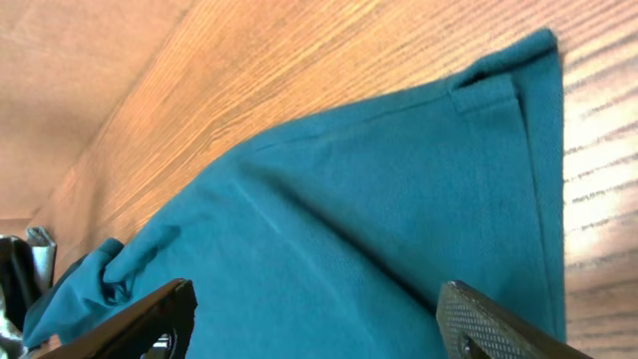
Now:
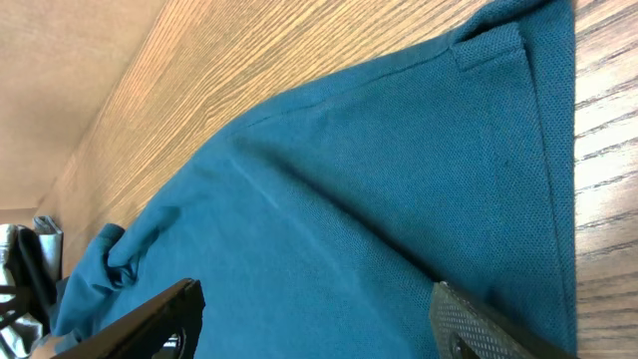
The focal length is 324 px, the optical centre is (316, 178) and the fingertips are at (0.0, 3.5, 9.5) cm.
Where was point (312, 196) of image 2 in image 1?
[314, 224]
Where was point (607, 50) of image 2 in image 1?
[592, 103]
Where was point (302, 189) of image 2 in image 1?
[305, 217]
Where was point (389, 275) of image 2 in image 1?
[387, 306]
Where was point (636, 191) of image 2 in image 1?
[620, 235]
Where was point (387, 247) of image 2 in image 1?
[385, 278]
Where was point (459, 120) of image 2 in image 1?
[457, 159]
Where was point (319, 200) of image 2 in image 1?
[321, 228]
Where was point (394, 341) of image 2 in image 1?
out of view
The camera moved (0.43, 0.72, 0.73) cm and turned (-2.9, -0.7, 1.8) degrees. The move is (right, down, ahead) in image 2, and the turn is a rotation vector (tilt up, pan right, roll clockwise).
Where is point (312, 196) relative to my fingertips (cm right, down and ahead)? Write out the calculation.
Match in image 1: (314, 224)
Lens distortion: small
With the camera's turn undone = (314, 224) rotated by (2.9, 0.7, -1.8) degrees = (319, 207)
Shift in y = 207 - 196 = 11 px
Pixels from centre = 207 - 178 = 29 px
Depth = (focal length × move down - pixels from centre × move ahead) / shift = (324 × 0.72 - 29 × 0.73) / 11 = (233.28 - 21.17) / 11 = 212.11 / 11 = 19.3 cm
Right of the camera = (x - centre x) × depth / focal length = (312 - 316) × 19.3 / 324 = -0.2 cm
Down from the camera = (y - centre y) × depth / focal length = (196 - 178) × 19.3 / 324 = 1.1 cm
From the fingertips = (right, down, depth) - fingertips = (-0.2, 1.1, 19.3) - (0.0, 3.5, 9.5) = (-0.2, -2.4, 9.8) cm
Is that point where the fingertips would close? no
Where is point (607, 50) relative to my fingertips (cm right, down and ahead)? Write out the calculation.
Match in image 1: (592, 103)
Lens distortion: small
With the camera's turn undone = (592, 103) rotated by (2.9, 0.7, -1.8) degrees = (600, 76)
Shift in y = 76 - 50 = 26 px
Pixels from centre = 76 - 178 = -102 px
Depth = (focal length × move down - pixels from centre × move ahead) / shift = (324 × 0.72 - (-102) × 0.73) / 26 = (233.28 - (-74.46)) / 26 = 307.74 / 26 = 11.8 cm
Right of the camera = (x - centre x) × depth / focal length = (607 - 316) × 11.8 / 324 = 10.6 cm
Down from the camera = (y - centre y) × depth / focal length = (50 - 178) × 11.8 / 324 = -4.7 cm
From the fingertips = (right, down, depth) - fingertips = (10.6, -4.7, 11.8) - (0.0, 3.5, 9.5) = (10.6, -8.2, 2.3) cm
Is that point where the fingertips would close? no
